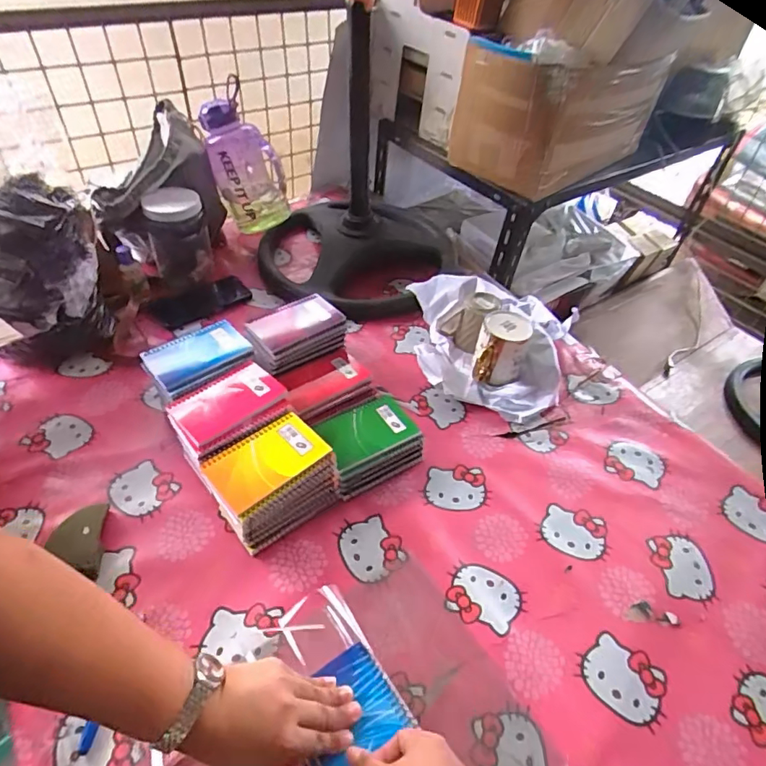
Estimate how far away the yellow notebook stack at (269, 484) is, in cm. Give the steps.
Endpoints: (221, 513), (328, 444)
Actual size ≈ 15.8 cm
Size in the image = √((328 - 221)² + (513 - 444)²) = 127 px
Focal length ≈ 500 px
Distance from the camera = focal length × actual size / size in the image = 500 × 15.8 / 127 = 62.2 cm
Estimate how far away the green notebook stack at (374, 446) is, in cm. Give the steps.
Endpoints: (336, 469), (420, 431)
Actual size ≈ 12.8 cm
Size in the image = √((420 - 336)² + (469 - 431)²) = 92 px
Distance from the camera = focal length × actual size / size in the image = 500 × 12.8 / 92 = 69.6 cm
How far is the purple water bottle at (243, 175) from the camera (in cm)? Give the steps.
Endpoints: (225, 99), (262, 232)
Actual size ≈ 28.9 cm
Size in the image = √((262 - 225)² + (232 - 99)²) = 138 px
Distance from the camera = focal length × actual size / size in the image = 500 × 28.9 / 138 = 104.7 cm
